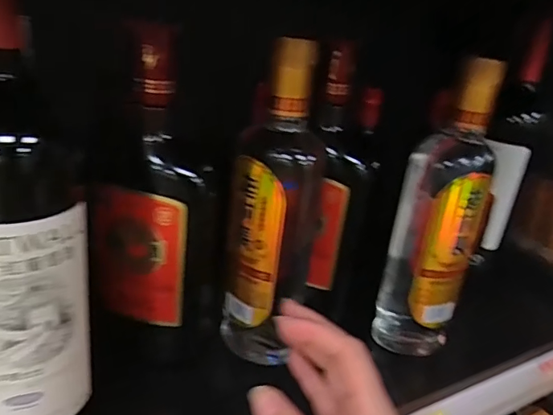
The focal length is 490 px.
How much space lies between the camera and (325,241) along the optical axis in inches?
16.92

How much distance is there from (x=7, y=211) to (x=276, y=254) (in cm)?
17.7

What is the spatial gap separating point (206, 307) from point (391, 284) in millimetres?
164

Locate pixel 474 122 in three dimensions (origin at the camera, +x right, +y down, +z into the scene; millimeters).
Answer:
(152, -65, 372)

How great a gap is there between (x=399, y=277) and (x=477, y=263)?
0.525 ft

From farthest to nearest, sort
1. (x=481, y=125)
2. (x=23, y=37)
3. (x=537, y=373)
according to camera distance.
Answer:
(x=537, y=373) → (x=481, y=125) → (x=23, y=37)

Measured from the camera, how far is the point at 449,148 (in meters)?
0.383

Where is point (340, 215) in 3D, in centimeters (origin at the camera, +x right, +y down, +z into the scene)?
(5.5, 0.7, 41.7)

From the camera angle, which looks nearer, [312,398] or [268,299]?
[312,398]

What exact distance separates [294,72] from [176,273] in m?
0.164

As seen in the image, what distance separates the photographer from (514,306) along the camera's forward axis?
0.527 m

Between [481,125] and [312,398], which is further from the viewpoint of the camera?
[481,125]

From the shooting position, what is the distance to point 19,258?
0.787 ft

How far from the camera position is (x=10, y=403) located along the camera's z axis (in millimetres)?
269

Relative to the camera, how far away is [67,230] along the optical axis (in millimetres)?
255

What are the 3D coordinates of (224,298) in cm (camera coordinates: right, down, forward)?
(-4.3, 7.5, 39.9)

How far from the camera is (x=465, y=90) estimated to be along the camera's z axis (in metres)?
0.377

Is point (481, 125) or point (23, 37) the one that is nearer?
point (23, 37)

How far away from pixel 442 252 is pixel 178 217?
0.698ft

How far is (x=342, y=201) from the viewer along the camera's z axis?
0.412 m

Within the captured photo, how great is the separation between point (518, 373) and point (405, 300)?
0.481 feet

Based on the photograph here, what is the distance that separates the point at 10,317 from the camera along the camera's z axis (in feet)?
0.819

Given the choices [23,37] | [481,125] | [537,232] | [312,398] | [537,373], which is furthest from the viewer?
[537,232]
